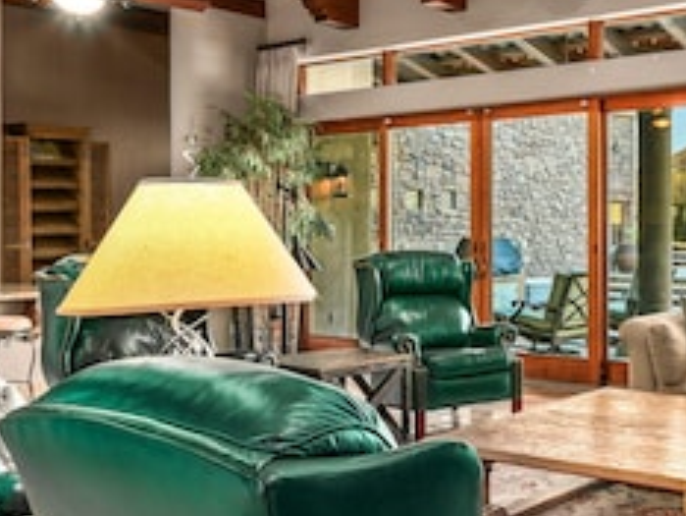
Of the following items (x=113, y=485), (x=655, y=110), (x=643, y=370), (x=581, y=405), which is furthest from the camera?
(x=655, y=110)

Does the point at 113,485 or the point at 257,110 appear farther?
the point at 257,110

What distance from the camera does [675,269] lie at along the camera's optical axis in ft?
21.4

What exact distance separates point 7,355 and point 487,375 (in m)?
3.79

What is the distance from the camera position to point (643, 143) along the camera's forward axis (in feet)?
21.7

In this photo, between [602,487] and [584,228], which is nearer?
[602,487]

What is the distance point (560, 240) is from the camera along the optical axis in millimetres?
7150

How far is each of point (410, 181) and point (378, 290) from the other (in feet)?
8.07

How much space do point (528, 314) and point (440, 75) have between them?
2.09m

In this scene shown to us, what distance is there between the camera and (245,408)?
1.18 meters

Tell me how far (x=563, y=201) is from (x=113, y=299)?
5382 mm

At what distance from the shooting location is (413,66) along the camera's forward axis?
811cm

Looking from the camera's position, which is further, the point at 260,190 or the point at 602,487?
the point at 260,190

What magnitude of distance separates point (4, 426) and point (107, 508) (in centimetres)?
21

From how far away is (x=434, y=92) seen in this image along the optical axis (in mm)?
7862

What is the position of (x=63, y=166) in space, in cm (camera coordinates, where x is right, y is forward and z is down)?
(-237, 946, -82)

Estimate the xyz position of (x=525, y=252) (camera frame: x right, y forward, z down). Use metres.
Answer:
(1.42, 7.45, -0.05)

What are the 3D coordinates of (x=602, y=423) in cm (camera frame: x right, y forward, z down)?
(101, 370, 65)

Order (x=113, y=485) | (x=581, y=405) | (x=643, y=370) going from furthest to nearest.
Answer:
(x=643, y=370) > (x=581, y=405) > (x=113, y=485)

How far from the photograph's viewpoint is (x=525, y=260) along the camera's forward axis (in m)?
7.45

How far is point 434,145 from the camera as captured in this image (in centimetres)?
802

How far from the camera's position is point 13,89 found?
362 inches

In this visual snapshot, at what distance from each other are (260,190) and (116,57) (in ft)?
7.23
